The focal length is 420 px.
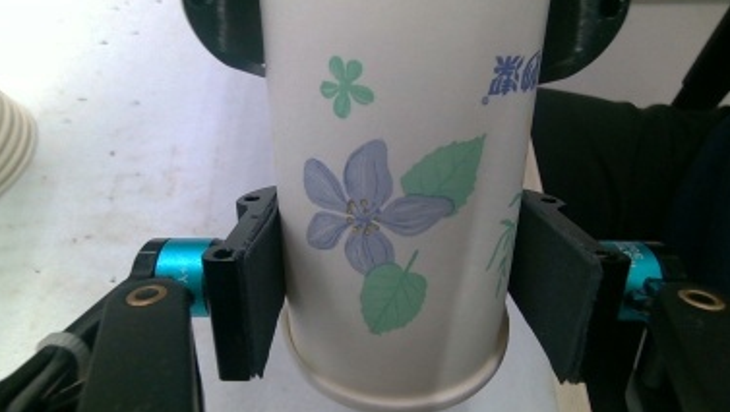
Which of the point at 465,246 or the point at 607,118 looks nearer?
the point at 465,246

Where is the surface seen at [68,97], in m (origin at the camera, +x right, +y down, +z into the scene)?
(-0.165, -0.061, 0.231)

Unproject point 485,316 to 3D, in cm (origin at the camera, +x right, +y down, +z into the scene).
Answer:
(2.4, 2.2, 8.4)

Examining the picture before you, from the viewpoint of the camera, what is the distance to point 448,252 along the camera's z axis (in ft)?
0.242

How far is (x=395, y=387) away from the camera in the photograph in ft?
0.275

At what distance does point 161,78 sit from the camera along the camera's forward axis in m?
0.233

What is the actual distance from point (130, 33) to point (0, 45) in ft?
0.268

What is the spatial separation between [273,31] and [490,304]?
6.4 centimetres

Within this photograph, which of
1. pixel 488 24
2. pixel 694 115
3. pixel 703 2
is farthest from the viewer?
pixel 703 2

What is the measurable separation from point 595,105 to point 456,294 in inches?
13.28

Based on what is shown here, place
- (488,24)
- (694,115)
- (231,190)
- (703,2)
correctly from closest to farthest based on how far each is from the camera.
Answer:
(488,24), (231,190), (694,115), (703,2)

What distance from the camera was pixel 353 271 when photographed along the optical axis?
76 mm

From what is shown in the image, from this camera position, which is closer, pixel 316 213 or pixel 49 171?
pixel 316 213

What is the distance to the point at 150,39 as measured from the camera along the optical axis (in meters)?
0.246

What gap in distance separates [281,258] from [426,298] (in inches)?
1.27

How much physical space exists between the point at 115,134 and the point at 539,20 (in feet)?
0.725

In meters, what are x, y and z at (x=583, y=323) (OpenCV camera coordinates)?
(0.037, 0.020, 0.070)

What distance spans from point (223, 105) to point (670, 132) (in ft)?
1.070

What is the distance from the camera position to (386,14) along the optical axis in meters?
0.057

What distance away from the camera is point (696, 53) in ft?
3.103

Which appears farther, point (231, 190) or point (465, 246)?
point (231, 190)

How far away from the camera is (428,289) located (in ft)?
0.250

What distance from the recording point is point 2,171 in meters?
0.203
